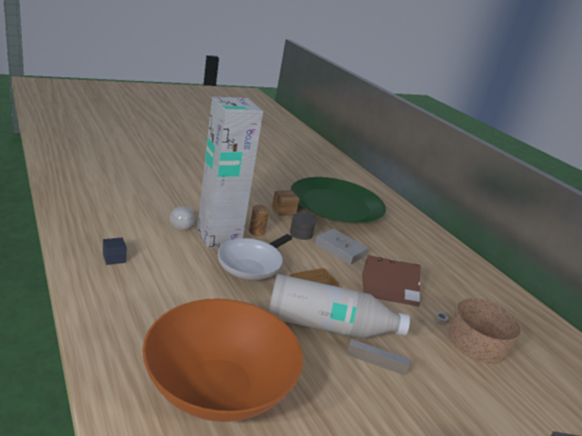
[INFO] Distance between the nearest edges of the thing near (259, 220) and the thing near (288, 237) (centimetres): 3
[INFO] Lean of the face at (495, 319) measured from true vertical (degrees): 5
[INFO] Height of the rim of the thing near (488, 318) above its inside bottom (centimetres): 5
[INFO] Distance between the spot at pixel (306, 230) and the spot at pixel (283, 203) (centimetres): 9
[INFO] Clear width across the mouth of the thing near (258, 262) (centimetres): 10
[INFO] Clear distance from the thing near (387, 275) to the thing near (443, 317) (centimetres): 3
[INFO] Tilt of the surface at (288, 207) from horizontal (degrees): 90
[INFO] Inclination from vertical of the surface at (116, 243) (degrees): 88
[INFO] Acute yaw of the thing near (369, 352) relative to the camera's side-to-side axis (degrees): 17
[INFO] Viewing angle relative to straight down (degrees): 62
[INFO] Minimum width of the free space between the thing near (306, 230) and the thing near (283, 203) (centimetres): 5
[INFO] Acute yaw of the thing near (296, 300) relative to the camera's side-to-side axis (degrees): 7
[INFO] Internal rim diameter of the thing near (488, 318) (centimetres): 9
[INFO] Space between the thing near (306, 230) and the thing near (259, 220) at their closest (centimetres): 5
